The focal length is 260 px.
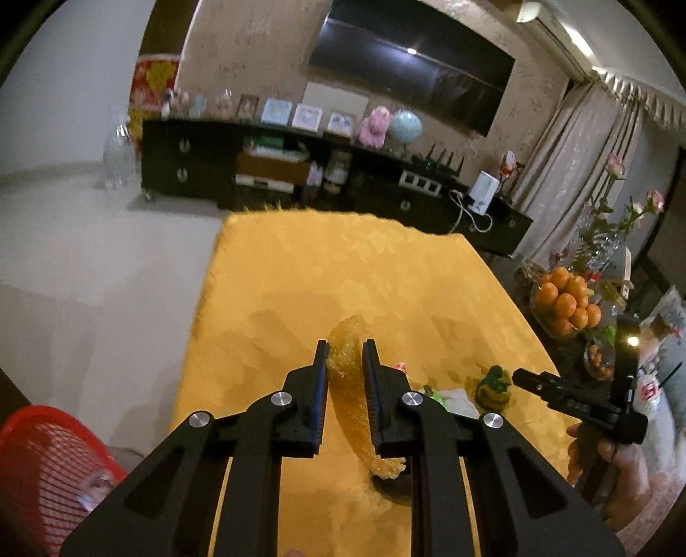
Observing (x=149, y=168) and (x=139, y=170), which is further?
(x=139, y=170)

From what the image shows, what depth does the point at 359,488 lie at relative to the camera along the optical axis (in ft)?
0.524

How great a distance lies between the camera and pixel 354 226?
1.630ft

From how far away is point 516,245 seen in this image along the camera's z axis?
1560 mm

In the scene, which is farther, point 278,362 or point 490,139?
point 490,139

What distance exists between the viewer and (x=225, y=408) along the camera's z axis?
18.0 cm

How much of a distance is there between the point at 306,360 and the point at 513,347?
33.1 cm

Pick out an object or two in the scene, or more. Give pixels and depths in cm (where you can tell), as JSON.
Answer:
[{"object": "black cabinet", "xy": [300, 171], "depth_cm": 117.7}, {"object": "red mesh basket", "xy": [47, 467]}, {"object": "yellow tablecloth", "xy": [343, 274], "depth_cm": 37.0}]

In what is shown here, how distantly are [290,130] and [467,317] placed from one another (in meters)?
1.045

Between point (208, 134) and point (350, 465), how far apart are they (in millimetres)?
1250

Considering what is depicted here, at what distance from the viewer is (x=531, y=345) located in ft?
1.217

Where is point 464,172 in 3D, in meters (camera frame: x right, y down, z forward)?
(0.894, -0.830, 1.680)

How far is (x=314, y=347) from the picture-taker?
0.850ft

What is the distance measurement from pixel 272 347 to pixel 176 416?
0.113 meters

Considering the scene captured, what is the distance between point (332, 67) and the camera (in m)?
1.032

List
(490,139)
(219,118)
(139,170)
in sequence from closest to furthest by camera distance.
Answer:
(219,118) < (139,170) < (490,139)

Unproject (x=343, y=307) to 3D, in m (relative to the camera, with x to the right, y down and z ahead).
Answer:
(0.001, 0.027, 0.318)

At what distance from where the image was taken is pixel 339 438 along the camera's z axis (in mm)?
190
